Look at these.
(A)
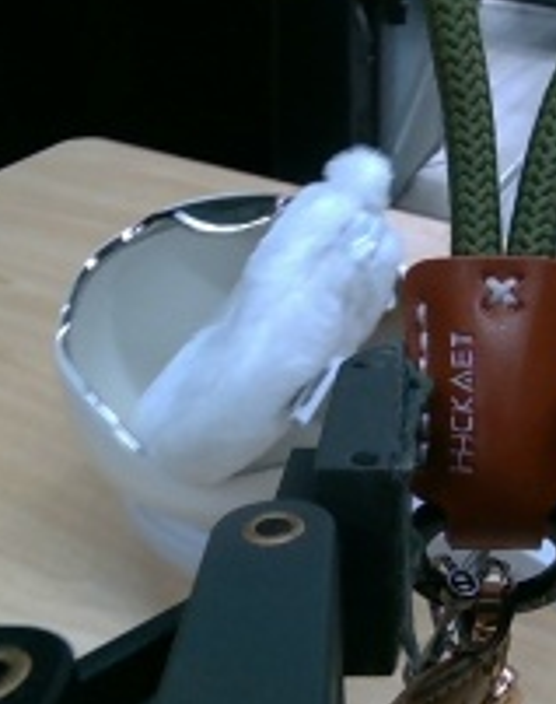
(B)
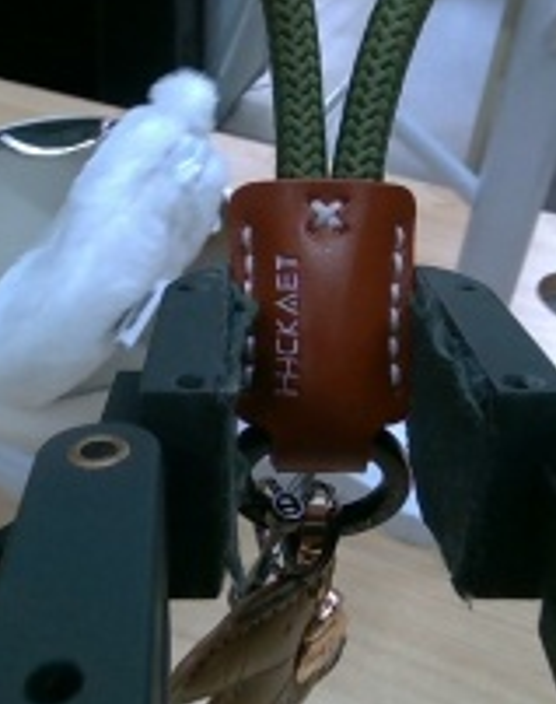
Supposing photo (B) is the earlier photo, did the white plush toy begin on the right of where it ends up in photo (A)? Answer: no
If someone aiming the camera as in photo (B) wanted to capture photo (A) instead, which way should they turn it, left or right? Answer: left
